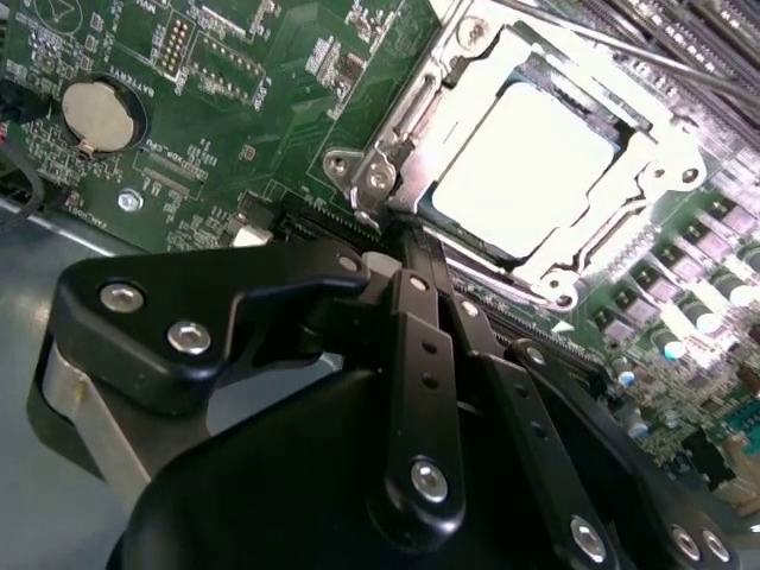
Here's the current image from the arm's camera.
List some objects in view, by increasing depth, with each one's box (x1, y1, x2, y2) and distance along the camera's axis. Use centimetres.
silver screw: [411, 461, 448, 504]; 6.4 cm
silver screw: [570, 515, 606, 563]; 6.6 cm
silver screw: [167, 321, 211, 355]; 7.4 cm
silver screw: [100, 284, 145, 314]; 7.4 cm
silver screw: [672, 526, 701, 562]; 7.9 cm
silver screw: [703, 530, 730, 563]; 8.2 cm
silver screw: [457, 17, 489, 52]; 12.2 cm
green motherboard: [4, 0, 760, 463]; 13.7 cm
silver screw: [367, 163, 395, 190]; 14.3 cm
silver screw: [118, 188, 144, 213]; 15.4 cm
silver cylindrical capacitor: [712, 273, 756, 306]; 15.9 cm
silver cylindrical capacitor: [680, 300, 721, 335]; 16.6 cm
silver cylindrical capacitor: [652, 329, 686, 361]; 17.3 cm
silver cylindrical capacitor: [610, 356, 636, 387]; 18.2 cm
silver cylindrical capacitor: [622, 408, 650, 439]; 19.7 cm

